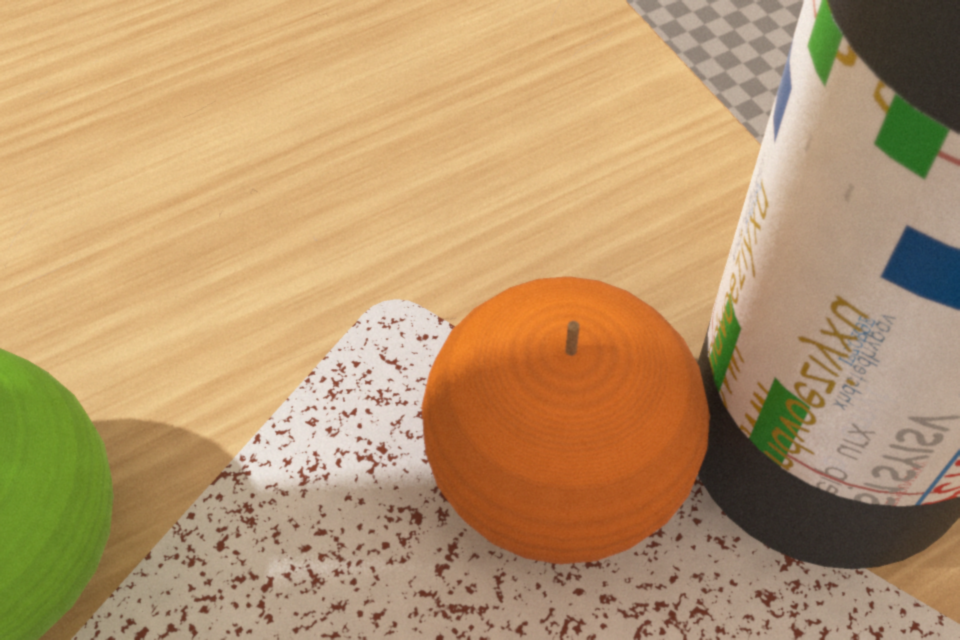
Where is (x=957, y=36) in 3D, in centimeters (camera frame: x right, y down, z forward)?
(6.2, -3.7, 14.4)

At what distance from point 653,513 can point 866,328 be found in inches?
2.75

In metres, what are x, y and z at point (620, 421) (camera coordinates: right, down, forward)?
(0.030, 0.021, 0.232)

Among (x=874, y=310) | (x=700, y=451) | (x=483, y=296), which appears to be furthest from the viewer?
(x=483, y=296)

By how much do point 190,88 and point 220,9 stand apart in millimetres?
38

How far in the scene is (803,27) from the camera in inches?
7.14

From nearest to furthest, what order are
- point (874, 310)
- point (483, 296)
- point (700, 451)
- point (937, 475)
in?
point (874, 310) < point (937, 475) < point (700, 451) < point (483, 296)

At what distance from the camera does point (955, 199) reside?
0.16m

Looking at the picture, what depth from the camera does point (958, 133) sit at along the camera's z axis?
15.3 cm

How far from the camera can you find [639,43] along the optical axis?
37.6 centimetres

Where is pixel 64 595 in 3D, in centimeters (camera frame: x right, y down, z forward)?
(-9.1, 6.0, 24.1)

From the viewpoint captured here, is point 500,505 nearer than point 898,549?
Yes

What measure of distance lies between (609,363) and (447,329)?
0.09 m

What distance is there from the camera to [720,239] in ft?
1.08

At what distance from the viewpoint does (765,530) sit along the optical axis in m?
0.27

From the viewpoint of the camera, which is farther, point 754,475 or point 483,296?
point 483,296

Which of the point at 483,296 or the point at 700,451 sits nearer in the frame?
the point at 700,451

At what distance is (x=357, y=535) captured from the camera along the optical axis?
0.28m

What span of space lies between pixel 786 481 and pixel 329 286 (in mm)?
143

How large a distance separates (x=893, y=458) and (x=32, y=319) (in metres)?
0.24

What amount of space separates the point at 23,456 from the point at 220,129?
0.16 metres

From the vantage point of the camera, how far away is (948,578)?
0.897 feet

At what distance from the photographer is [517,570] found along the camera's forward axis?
0.28 meters
